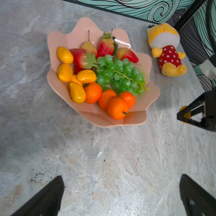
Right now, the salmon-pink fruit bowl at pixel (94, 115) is 15 centimeters from the gripper tips.
